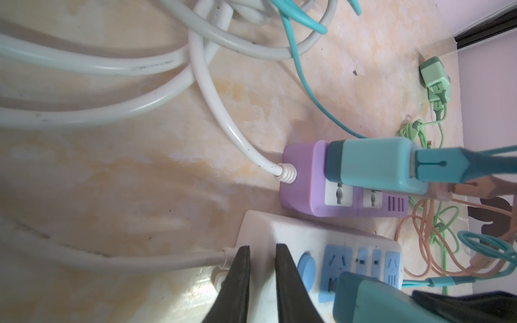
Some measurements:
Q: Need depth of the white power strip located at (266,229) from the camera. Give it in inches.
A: Measured from the camera, the white power strip located at (266,229) is 3.9 inches away.
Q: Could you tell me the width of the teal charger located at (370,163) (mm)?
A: In reality, the teal charger located at (370,163) is 27 millimetres wide.
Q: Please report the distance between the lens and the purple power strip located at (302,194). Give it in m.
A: The distance from the camera to the purple power strip located at (302,194) is 0.121 metres.
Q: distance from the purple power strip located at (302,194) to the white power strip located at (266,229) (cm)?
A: The distance separating the purple power strip located at (302,194) and the white power strip located at (266,229) is roughly 3.5 centimetres.
